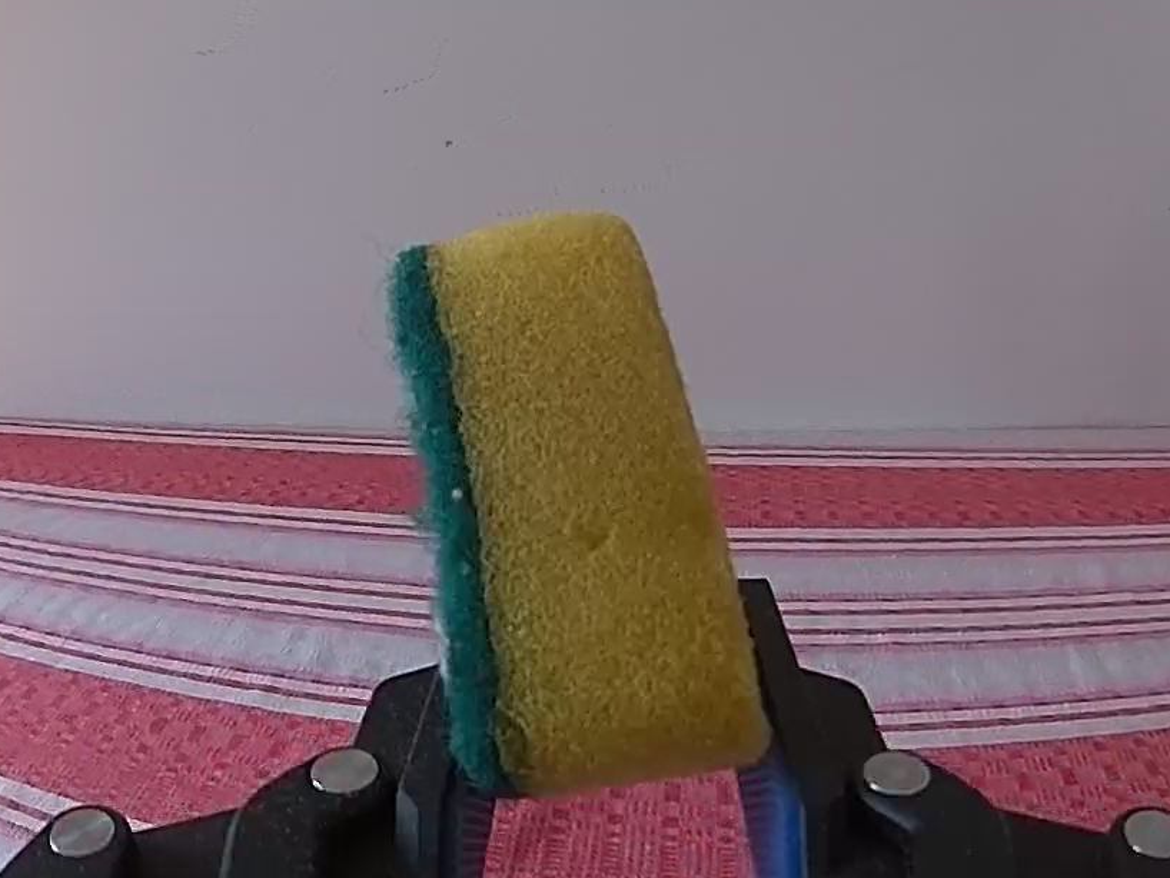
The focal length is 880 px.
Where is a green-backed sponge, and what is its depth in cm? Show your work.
Position in the image: (588, 509)
Opposite edges: (426, 537), (710, 476)
Apparent size = sqrt((710 - 426)^2 + (537 - 476)^2) = 290 px
Real size: about 2.8 cm
Distance from the camera = focal length * real size / apparent size = 880 * 2.8 / 290 = 8.5 cm
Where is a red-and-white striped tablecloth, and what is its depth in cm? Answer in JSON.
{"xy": [30, 652], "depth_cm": 24.6}
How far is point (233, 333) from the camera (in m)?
0.403
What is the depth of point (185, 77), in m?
0.357
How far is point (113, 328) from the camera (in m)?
0.405
